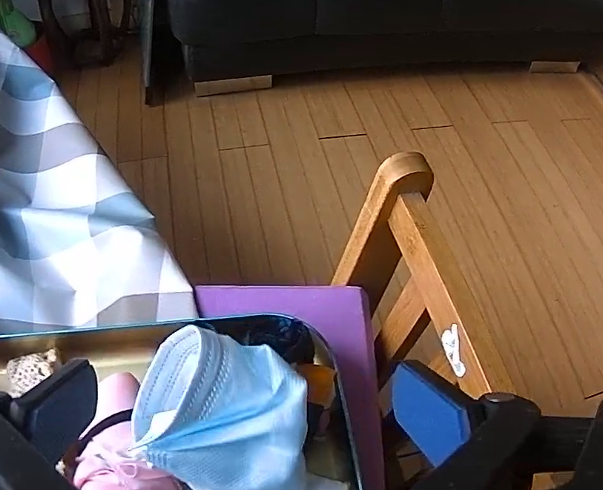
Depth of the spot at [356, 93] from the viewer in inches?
43.5 inches or so.

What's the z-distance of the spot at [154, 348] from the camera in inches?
Approximately 12.2 inches.

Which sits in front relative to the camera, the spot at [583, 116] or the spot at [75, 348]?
Closer: the spot at [75, 348]

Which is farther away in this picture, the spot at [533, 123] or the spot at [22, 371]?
The spot at [533, 123].

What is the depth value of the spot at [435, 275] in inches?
I'd say 11.2 inches.

